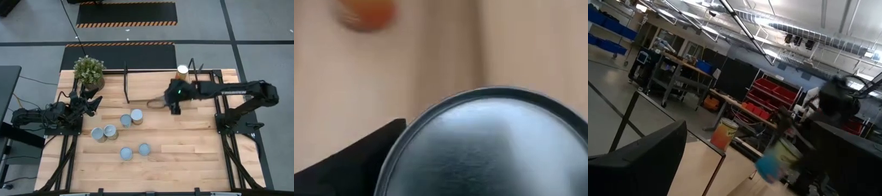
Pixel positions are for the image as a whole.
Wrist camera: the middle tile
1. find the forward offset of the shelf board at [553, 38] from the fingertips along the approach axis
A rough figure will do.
19 centimetres
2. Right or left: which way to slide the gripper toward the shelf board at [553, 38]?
right
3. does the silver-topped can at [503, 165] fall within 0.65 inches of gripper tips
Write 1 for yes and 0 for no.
0
